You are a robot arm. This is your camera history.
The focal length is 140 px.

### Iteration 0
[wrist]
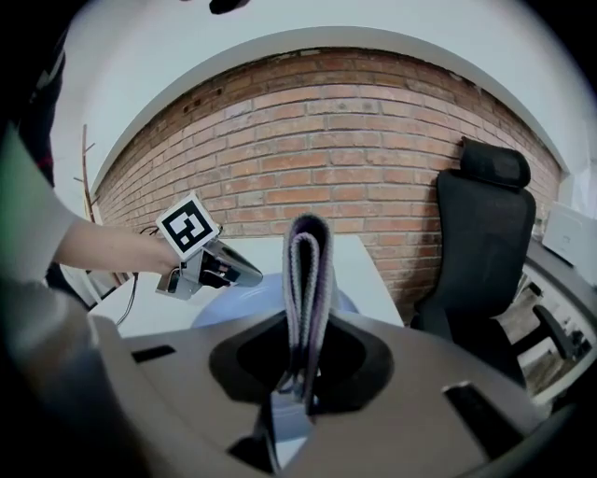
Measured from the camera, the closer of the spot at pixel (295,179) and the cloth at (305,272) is the cloth at (305,272).
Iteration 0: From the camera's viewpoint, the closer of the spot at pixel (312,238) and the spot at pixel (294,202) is the spot at pixel (312,238).

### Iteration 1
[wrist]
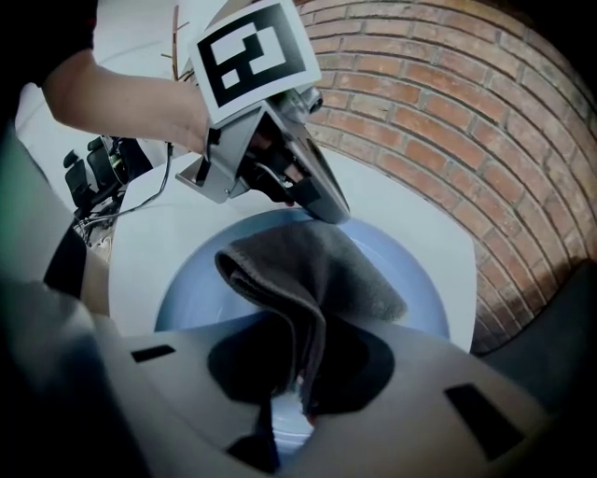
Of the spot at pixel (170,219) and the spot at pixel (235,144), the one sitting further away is the spot at pixel (170,219).
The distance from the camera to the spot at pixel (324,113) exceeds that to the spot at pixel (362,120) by 2.3 inches.
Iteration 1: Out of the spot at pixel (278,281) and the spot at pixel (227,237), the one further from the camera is the spot at pixel (227,237).
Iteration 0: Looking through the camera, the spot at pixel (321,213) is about 20.1 inches away.
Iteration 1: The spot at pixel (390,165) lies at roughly 13.0 inches from the camera.
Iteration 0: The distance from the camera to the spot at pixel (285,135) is 16.3 inches.
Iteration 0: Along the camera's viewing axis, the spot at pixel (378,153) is 15.7 inches out.
